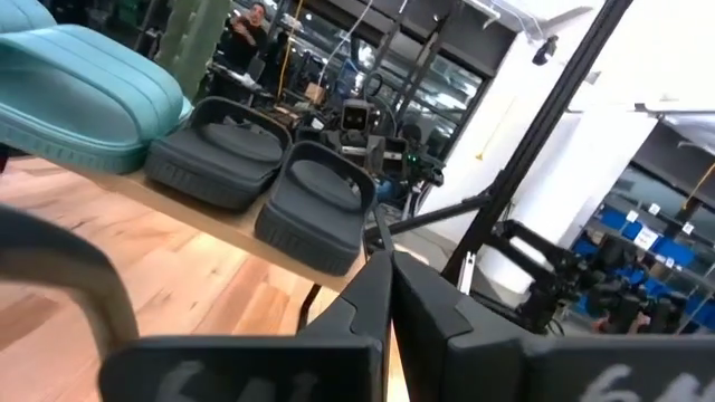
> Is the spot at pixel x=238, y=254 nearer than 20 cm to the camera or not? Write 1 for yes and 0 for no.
0
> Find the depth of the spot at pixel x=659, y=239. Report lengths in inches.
It's 178.6 in away.
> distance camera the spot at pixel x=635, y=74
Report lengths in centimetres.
Looks like 414.1 cm.
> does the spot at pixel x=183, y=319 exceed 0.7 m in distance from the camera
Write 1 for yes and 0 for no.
0
